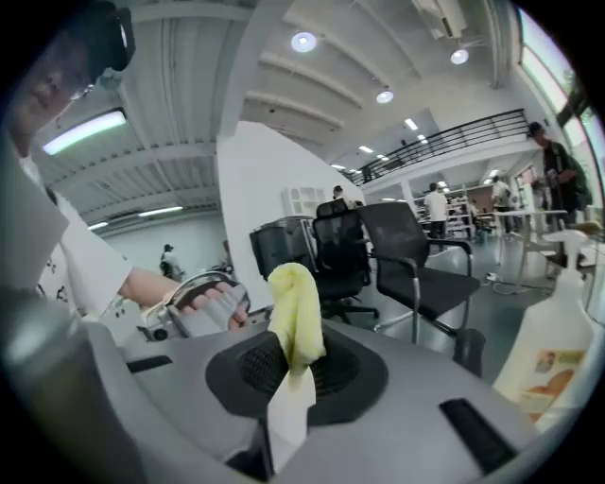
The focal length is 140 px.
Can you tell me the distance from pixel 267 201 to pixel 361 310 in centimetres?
224.1

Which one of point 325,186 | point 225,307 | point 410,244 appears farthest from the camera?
point 325,186

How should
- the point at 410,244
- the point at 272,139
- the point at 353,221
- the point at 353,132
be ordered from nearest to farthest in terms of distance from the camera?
the point at 410,244 → the point at 353,221 → the point at 272,139 → the point at 353,132

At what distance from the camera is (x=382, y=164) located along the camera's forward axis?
487.2 centimetres

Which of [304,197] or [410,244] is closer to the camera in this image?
[410,244]

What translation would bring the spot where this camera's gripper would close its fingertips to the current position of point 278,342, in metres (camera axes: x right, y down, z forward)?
(-0.008, 0.004, -0.031)

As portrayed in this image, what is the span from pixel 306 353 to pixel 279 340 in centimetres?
1.9

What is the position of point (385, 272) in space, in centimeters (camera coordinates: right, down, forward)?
(53.3, 16.4, 84.6)

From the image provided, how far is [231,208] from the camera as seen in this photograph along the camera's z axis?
5.038 ft

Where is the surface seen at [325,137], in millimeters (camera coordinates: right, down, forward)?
(927, -4558, 5000)

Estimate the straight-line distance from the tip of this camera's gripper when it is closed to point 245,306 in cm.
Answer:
7.7

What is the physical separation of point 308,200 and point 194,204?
3.303m

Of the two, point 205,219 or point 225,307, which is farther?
point 205,219

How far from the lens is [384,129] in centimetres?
411.5

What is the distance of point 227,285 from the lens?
16.9 cm

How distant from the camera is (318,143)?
5.166 meters

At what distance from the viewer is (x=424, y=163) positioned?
3.566 meters

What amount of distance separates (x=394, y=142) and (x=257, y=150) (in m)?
5.322

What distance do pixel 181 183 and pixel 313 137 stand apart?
16.948 feet

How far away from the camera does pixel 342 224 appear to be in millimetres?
1365

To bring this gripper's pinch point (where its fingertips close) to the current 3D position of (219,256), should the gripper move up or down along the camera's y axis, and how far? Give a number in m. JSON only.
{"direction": "down", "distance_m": 0.216}

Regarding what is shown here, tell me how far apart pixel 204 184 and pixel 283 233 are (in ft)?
9.668

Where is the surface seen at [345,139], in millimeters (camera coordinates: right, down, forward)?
(1718, -4402, 4851)

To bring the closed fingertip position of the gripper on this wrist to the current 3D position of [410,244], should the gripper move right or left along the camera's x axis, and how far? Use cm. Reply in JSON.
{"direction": "right", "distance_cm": 74.5}

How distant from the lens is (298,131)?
497.1 cm

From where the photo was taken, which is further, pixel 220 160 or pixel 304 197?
pixel 304 197

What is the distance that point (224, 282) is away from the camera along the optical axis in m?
0.177
